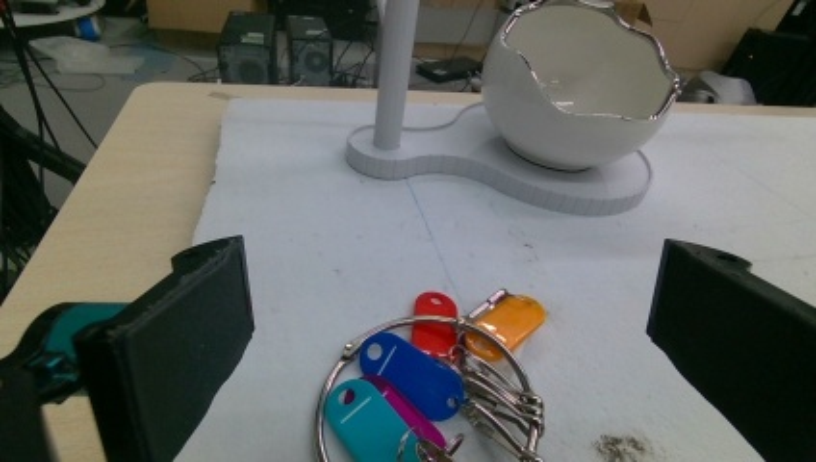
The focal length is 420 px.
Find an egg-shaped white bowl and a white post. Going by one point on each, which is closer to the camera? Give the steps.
Egg-shaped white bowl: pixel (582, 81), depth ≈ 35.2 cm
White post: pixel (397, 25), depth ≈ 25.7 cm
Comparison: 25.7 < 35.2
Answer: white post
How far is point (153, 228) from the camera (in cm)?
26.1
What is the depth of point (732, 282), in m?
0.071
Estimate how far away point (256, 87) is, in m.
0.440
